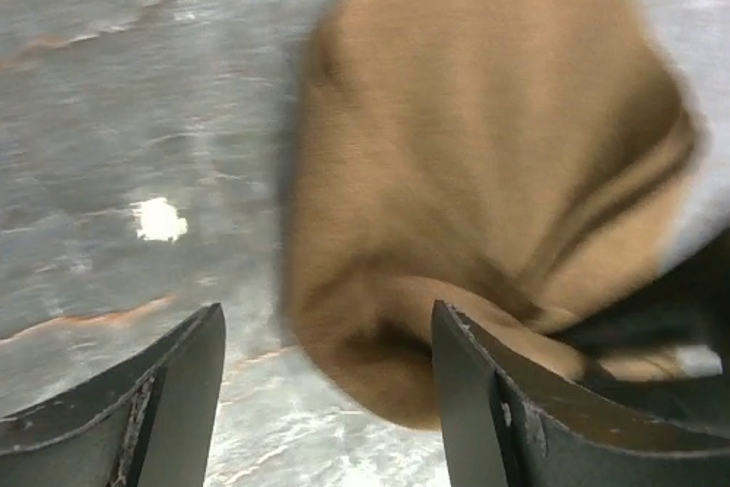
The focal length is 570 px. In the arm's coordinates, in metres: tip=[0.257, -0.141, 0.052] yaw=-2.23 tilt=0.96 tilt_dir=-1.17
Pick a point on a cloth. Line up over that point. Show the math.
Cloth: at (495, 144)
Spot straight below the gripper: (250, 296)
Error right in the image: about 0.112 m
Error up in the image: about 0.054 m
Image right, in the arm's axes = (cos(yaw), sin(yaw)) = (cos(-2.23), sin(-2.23)) = (-0.612, -0.790)
Image up, in the arm's axes = (-sin(yaw), cos(yaw)) = (0.790, -0.612)
Move = error right * image right + error up * image up = 0.112 * (-0.612, -0.790) + 0.054 * (0.790, -0.612) = (-0.026, -0.122) m
Goal = tip + move = (0.257, -0.141) + (-0.026, -0.122) = (0.231, -0.263) m
Distance to move = sqrt((-0.026)^2 + (-0.122)^2) = 0.125 m
Lined up already (within 0.02 m)? 0.125 >= 0.02, so no
